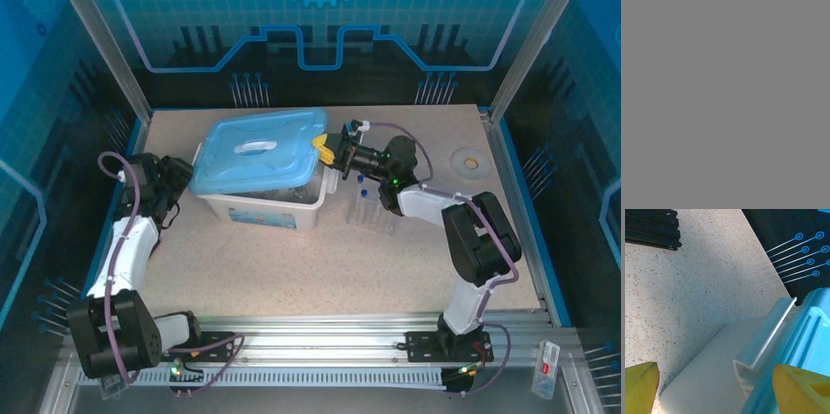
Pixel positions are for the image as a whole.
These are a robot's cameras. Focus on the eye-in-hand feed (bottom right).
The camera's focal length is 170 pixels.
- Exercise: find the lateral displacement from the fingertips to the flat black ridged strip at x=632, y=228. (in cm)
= 11.6 left
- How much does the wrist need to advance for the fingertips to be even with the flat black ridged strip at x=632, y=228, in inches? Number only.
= 7.3
